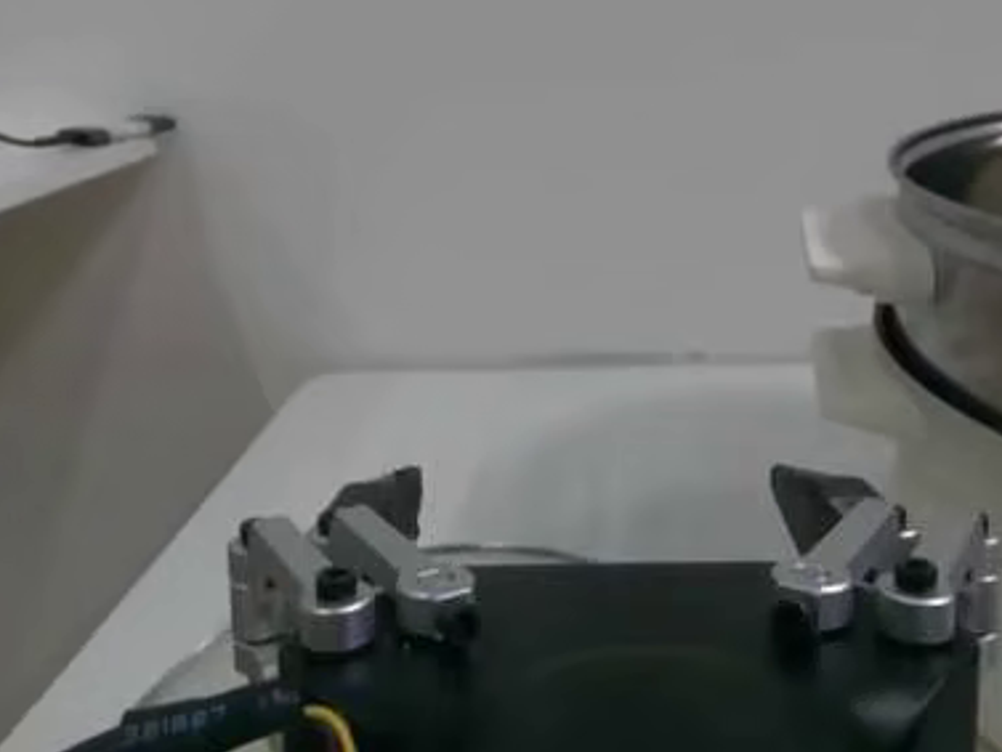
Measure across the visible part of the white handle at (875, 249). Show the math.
True size: about 4.5 cm
Opposite edges: (803, 249), (926, 249)
Size in pixels = 926 - 803 = 123 px
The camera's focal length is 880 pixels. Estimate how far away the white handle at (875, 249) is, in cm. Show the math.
Depth = focal length * true size / size in pixels = 880 * 4.5 / 123 = 32.2 cm
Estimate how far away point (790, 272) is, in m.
0.667
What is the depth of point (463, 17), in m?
0.638
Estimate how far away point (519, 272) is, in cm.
69.5
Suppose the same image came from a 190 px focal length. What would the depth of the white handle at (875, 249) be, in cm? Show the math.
Depth = focal length * true size / size in pixels = 190 * 4.5 / 123 = 7.0 cm
